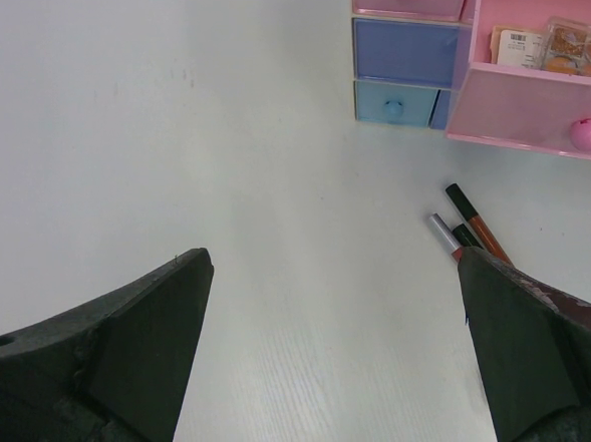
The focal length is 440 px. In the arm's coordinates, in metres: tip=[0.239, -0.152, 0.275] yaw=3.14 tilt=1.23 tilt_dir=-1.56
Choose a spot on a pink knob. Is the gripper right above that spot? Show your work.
Pink knob: at (588, 131)
Spot straight below the gripper: (351, 320)
Offset right in the image ≈ 0.130 m
Offset up in the image ≈ 0.077 m
Image right, in the arm's axes = (cos(yaw), sin(yaw)) = (cos(3.14), sin(3.14)) = (-1.000, 0.002)
Image up, in the arm's axes = (-sin(yaw), cos(yaw)) = (-0.002, -1.000)
Move = offset right · image right + offset up · image up = 0.130 · (-1.000, 0.002) + 0.077 · (-0.002, -1.000) = (-0.130, -0.077) m
Target = tip + move = (0.239, -0.152) + (-0.130, -0.077) = (0.109, -0.229) m
Length of the move = √((-0.130)² + (-0.077)²) = 0.151 m
Lined up (within 0.02 m)? 0.151 ≥ 0.02, so no
